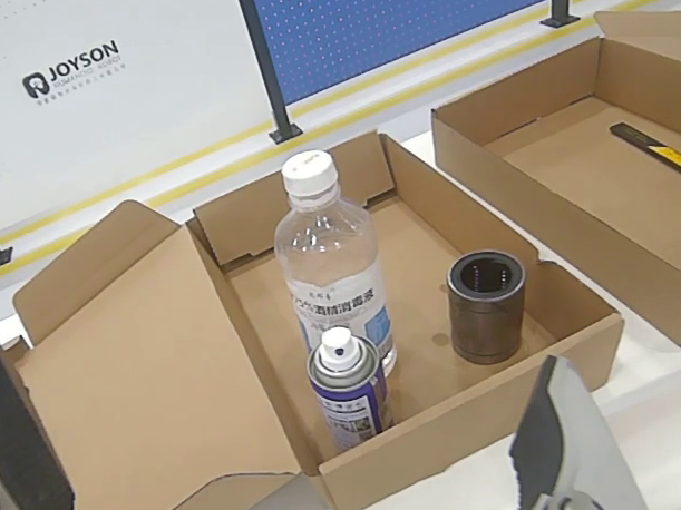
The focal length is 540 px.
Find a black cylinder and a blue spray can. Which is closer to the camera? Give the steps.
Black cylinder: pixel (485, 305), depth ≈ 35.2 cm
Blue spray can: pixel (348, 388), depth ≈ 30.4 cm
Comparison: 30.4 < 35.2
Closer to the camera: blue spray can
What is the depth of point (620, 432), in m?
0.335
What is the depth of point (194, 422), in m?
0.363
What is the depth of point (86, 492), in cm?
37.9
